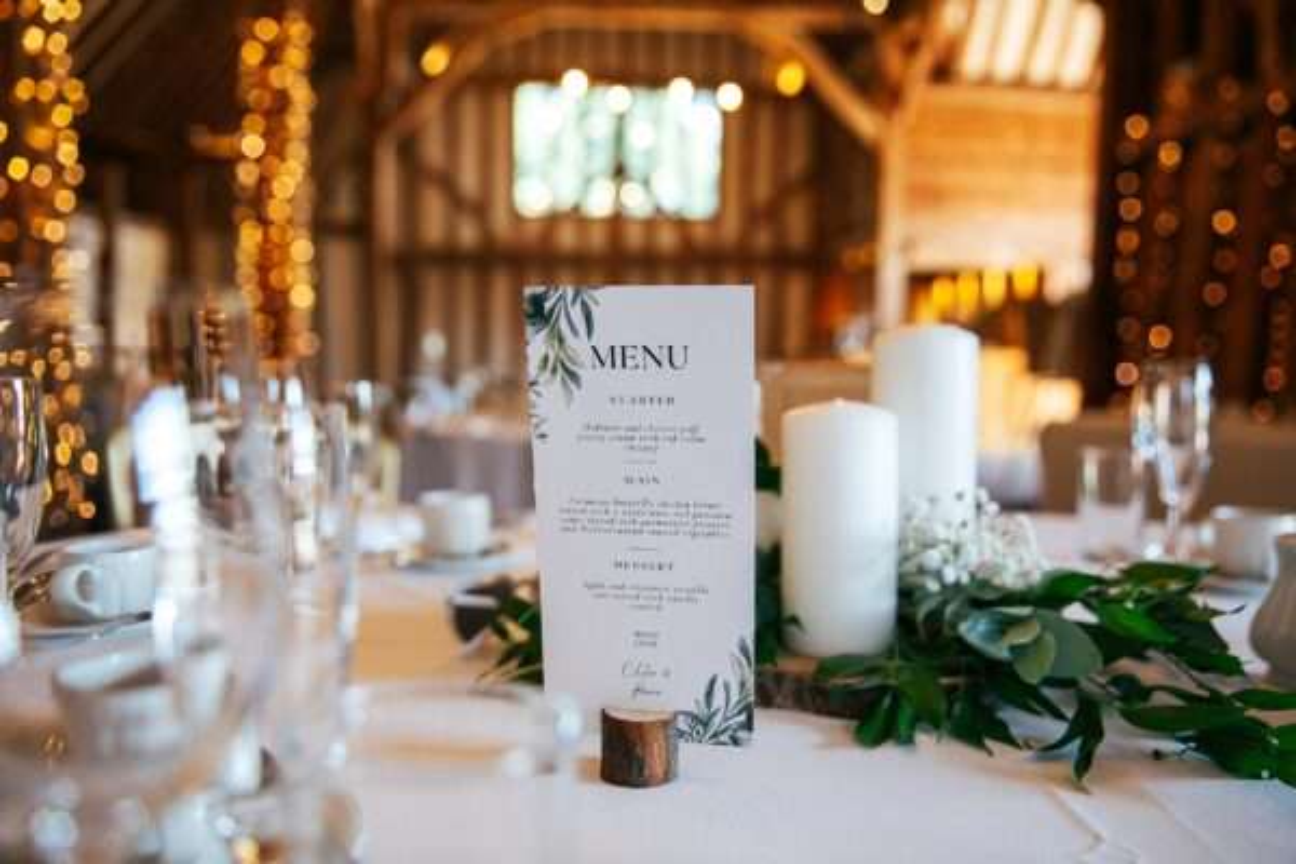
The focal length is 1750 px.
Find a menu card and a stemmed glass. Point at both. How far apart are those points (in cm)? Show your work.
Menu card: at (646, 497), depth ≈ 86.7 cm
Stemmed glass: at (309, 601), depth ≈ 70.5 cm
Offset across the image ≈ 14.0 cm
Depth offset = 86.7 − 70.5 = 16.2 cm
Distance = √(offset across the image² + depth offset²) = √(14.0² + 16.2²) = 21.4 cm
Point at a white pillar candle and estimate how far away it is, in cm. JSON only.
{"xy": [839, 528], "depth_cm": 93.0}
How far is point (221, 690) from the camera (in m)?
0.638
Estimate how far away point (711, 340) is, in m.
0.854
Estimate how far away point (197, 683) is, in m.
0.638
